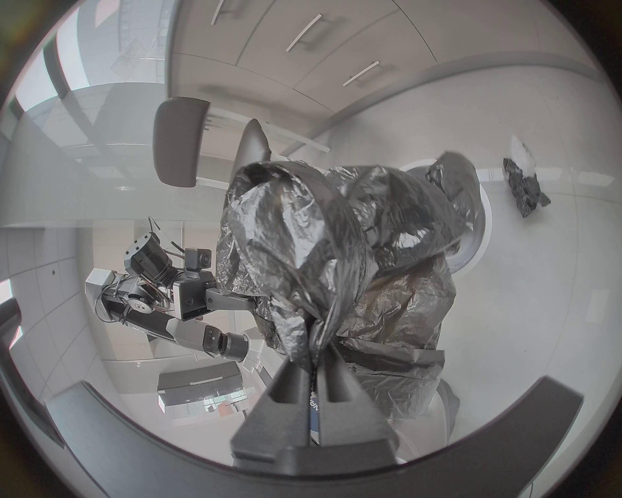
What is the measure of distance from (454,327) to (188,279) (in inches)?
25.53

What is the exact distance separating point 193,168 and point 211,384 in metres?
4.195

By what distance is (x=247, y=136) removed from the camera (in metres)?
0.476

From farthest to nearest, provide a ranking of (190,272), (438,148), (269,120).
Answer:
1. (269,120)
2. (438,148)
3. (190,272)

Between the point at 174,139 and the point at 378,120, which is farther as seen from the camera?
the point at 378,120

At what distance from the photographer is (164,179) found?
1.828ft

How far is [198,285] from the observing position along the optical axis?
19.1cm

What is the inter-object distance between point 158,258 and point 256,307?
0.165m

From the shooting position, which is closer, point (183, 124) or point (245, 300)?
point (245, 300)

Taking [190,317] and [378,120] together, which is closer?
[190,317]

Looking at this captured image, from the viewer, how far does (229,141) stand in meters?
0.823

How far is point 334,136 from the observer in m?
0.774

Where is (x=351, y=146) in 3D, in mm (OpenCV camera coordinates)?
(184, -476, 692)

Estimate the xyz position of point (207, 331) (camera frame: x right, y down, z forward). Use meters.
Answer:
(-0.300, 0.236, 0.408)

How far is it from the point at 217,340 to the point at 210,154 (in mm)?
1147

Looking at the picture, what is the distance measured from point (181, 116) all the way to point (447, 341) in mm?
1177

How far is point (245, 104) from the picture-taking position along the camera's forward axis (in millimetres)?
541

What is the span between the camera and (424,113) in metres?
0.414

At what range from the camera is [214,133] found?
721mm

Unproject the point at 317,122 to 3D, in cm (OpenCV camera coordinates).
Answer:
(3.0, -61.0, 68.7)

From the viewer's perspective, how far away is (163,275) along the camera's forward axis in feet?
0.655

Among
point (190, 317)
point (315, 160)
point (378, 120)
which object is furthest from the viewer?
point (315, 160)

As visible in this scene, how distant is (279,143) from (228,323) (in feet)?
9.765
